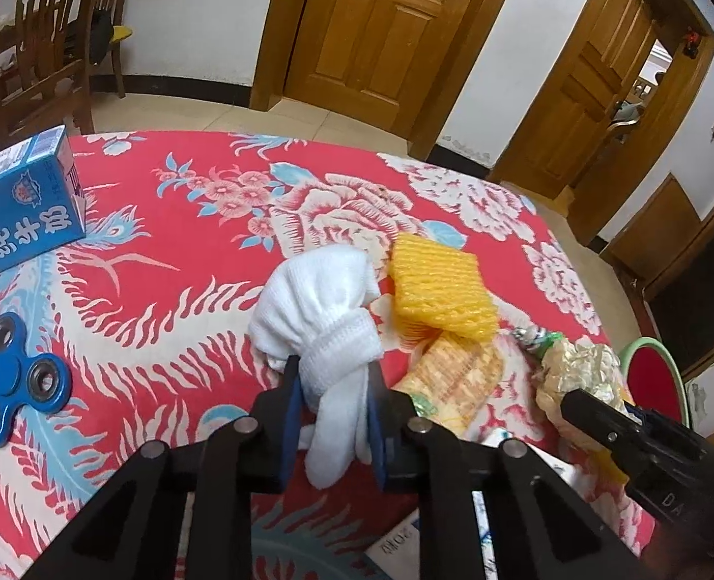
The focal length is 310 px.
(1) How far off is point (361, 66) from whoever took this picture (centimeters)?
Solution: 138.2 cm
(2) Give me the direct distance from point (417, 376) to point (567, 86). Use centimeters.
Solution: 204.2 cm
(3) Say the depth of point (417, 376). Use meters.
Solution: 0.132 m
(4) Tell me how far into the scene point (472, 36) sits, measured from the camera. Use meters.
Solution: 0.985 m
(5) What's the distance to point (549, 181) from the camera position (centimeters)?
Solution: 186.7 cm
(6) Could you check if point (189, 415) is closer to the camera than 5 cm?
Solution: No
